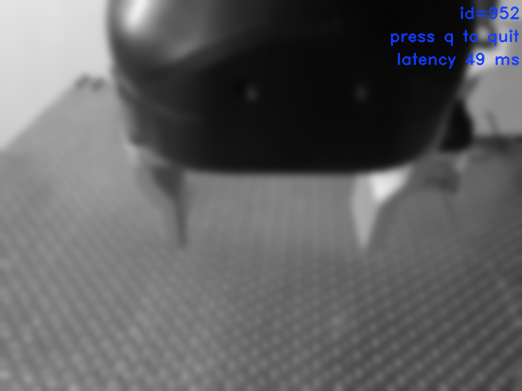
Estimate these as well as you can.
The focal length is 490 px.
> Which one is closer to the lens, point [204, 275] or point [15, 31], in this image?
Point [204, 275]
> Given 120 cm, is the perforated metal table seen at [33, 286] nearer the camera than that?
Yes
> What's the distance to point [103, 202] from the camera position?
63.1 cm
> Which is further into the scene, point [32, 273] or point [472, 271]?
Point [472, 271]
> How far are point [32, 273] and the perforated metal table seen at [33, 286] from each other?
2.0 cm
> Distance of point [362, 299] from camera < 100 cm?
Yes
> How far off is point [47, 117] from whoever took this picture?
79.4 cm
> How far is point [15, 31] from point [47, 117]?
76.7 cm
